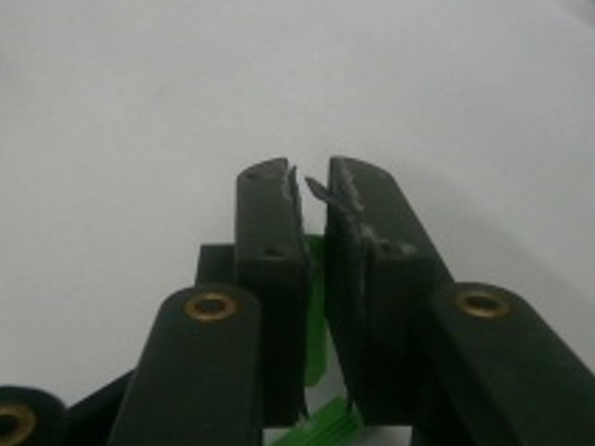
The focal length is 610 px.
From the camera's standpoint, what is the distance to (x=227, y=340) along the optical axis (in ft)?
0.22

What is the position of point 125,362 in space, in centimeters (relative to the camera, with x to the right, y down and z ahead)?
(-3.4, 2.7, 11.8)

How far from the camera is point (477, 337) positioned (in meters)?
0.07

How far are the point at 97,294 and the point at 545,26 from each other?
0.11 m

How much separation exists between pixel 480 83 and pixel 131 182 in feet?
0.26

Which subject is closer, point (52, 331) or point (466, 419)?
point (466, 419)

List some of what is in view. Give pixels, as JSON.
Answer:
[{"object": "small green plug", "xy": [314, 311]}]

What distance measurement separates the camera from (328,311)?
3.93 inches

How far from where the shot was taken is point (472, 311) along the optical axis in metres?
0.07

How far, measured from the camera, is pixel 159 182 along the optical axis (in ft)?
0.44

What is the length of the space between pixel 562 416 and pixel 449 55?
97mm

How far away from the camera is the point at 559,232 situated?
0.379ft

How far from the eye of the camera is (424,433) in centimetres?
7.8

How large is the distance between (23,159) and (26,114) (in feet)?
0.04

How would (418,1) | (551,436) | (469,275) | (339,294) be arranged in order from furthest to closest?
(418,1) > (469,275) > (339,294) > (551,436)

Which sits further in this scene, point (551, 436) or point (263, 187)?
point (263, 187)

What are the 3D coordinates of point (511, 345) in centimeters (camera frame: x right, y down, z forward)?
(2.3, 1.3, 6.7)

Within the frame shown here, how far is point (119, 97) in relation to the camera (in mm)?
148
